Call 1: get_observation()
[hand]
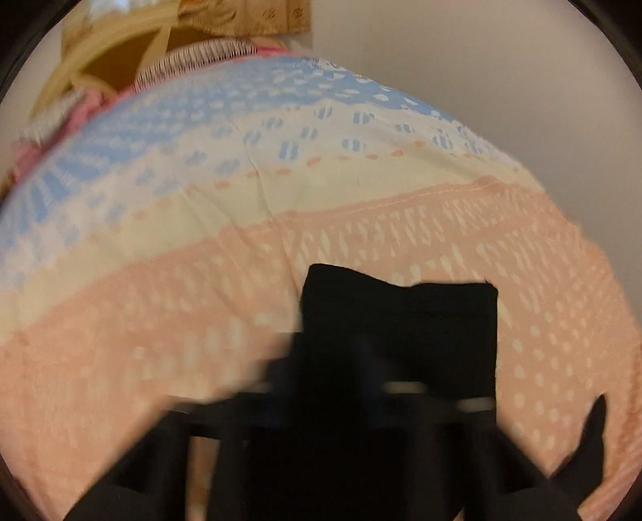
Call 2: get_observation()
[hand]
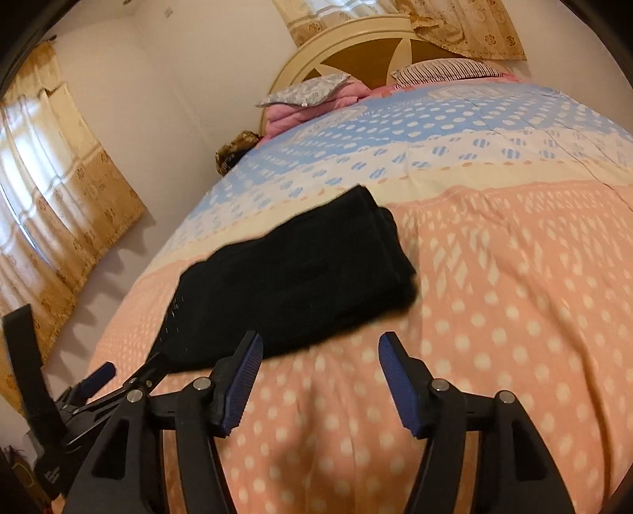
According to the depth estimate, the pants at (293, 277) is 210 millimetres from the camera.
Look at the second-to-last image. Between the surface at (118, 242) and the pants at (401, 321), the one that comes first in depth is the pants at (401, 321).
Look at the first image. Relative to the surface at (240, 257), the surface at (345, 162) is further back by 66 millimetres.
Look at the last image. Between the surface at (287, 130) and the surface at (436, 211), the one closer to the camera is the surface at (436, 211).
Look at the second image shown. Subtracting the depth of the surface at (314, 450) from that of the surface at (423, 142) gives 233 millimetres.
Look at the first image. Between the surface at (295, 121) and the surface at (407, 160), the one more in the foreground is the surface at (407, 160).
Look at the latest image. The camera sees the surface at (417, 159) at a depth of 319 millimetres.
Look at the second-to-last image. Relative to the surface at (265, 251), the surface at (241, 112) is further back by 145 millimetres.
